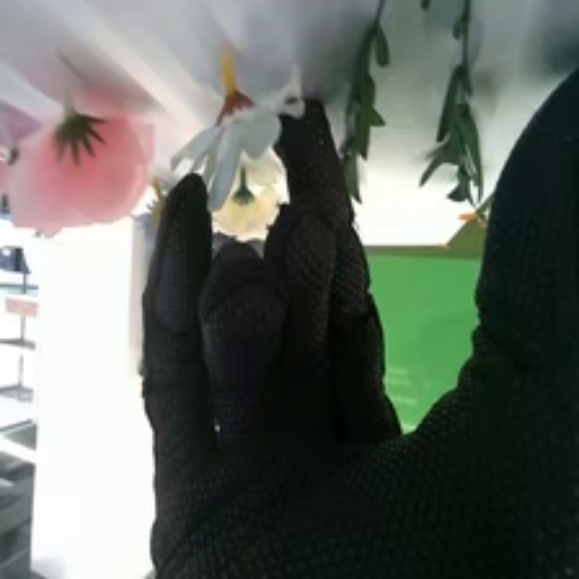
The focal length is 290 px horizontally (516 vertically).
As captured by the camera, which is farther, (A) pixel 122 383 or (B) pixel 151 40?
(A) pixel 122 383

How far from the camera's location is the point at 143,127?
0.12m

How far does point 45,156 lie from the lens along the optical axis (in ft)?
0.36

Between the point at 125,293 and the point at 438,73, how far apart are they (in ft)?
9.97

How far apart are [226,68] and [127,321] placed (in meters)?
3.00

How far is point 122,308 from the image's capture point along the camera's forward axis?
267.7 cm

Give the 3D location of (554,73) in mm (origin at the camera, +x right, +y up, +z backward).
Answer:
(84, 39, -93)

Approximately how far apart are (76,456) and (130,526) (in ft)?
1.96

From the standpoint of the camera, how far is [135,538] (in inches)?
107.90

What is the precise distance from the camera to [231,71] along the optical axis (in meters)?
0.10

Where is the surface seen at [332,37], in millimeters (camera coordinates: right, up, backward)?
(12, 42, -88)

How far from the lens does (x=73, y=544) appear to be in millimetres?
2578

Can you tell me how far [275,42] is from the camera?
0.09 m

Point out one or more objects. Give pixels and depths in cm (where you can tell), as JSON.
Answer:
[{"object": "pink flower", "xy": [84, 161], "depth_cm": 11.2}, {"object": "white flower", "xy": [239, 140]}]

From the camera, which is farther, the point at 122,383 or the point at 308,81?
the point at 122,383

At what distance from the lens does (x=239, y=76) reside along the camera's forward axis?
103mm

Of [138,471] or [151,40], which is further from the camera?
[138,471]
